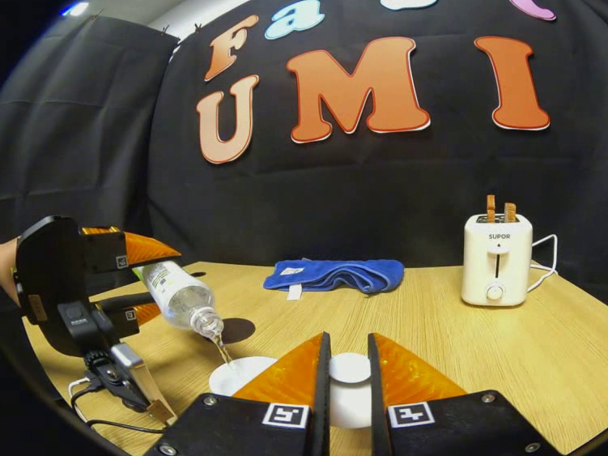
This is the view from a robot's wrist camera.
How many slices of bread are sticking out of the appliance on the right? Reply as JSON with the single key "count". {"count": 2}
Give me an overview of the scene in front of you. A light wooden table stands before a black curtain decorated with large colorful letters. Your gripper's orange-tipped fingers are around a white object in the foreground, while another similar gripper on the left tips a clear bottle. Farther back on the table are a blue cloth and a white toaster.
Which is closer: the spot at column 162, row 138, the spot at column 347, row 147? The spot at column 347, row 147.
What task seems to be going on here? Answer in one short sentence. Liquid is being poured from a bottle held in a gripper.
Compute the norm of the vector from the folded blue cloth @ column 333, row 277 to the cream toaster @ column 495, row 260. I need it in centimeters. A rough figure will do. 33 cm.
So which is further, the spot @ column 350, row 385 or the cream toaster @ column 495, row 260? The cream toaster.
